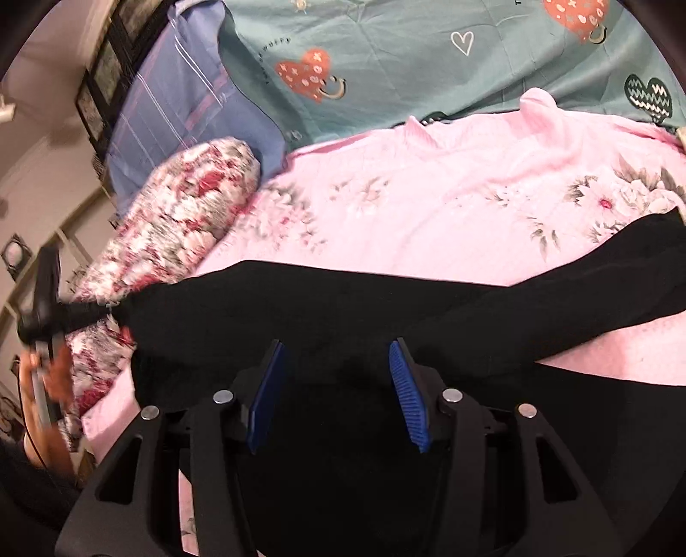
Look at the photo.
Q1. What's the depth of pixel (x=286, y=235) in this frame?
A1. 40.2 cm.

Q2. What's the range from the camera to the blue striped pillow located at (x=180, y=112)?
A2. 62.1 cm.

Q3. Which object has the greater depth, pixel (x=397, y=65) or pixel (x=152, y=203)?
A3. Pixel (x=152, y=203).

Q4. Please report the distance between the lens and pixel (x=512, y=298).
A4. 15.3 cm.

